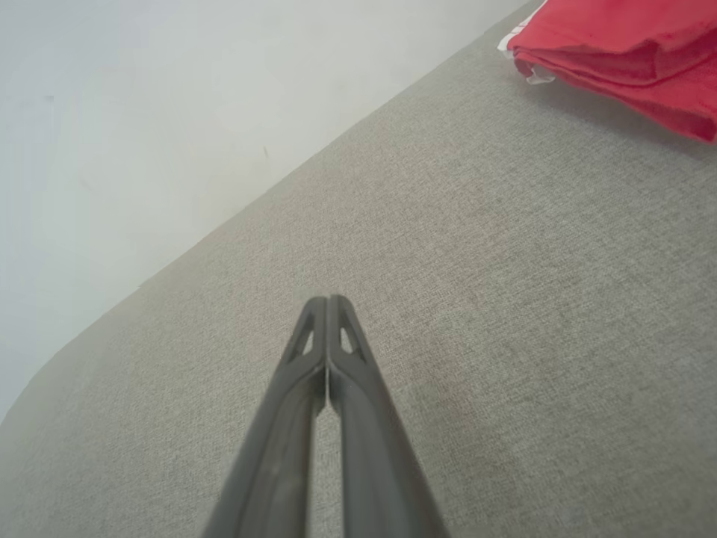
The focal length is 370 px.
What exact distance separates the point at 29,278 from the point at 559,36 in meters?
0.88

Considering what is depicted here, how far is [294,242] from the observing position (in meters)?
0.30

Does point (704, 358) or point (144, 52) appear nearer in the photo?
point (704, 358)

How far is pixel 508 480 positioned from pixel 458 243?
4.60 inches

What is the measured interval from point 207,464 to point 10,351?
0.87 metres

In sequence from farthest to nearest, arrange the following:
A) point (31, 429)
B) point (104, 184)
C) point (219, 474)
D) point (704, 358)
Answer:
point (104, 184), point (31, 429), point (219, 474), point (704, 358)

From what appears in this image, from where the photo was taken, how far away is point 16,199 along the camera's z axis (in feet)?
1.91

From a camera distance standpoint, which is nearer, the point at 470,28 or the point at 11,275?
the point at 470,28

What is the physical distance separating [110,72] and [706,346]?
2.216 feet

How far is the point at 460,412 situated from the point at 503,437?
0.02m

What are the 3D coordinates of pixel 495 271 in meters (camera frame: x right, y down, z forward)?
(0.066, 0.001, 0.181)

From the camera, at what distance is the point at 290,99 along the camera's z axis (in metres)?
0.57

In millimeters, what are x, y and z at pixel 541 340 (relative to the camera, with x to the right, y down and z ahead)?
(74, 29, 151)

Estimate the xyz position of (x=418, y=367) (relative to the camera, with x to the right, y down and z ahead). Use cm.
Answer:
(2.8, 4.6, 17.1)

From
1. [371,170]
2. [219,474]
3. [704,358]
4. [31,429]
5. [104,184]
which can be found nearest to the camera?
[704,358]

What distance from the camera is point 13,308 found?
2.260ft

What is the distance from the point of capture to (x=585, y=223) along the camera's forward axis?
0.17m

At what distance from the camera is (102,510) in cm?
22.5

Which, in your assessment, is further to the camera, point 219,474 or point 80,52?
point 80,52

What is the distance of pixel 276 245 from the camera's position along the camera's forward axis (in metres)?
0.32

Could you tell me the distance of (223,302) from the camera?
30.7cm

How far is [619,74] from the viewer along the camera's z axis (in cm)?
17.2

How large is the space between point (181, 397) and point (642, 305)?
272mm
